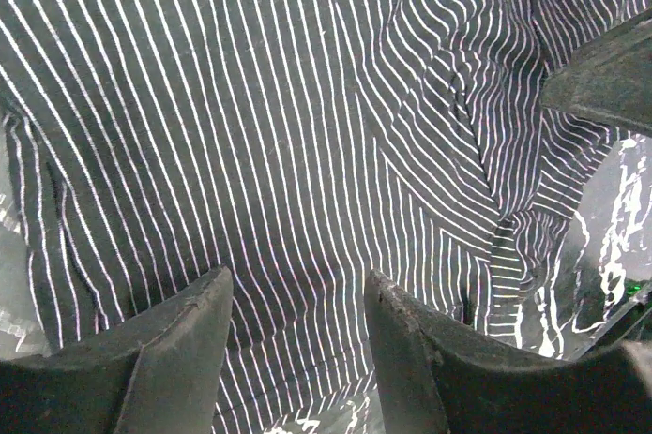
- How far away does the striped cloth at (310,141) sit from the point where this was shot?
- 0.149 m
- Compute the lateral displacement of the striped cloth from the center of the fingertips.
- right by 0.006 m
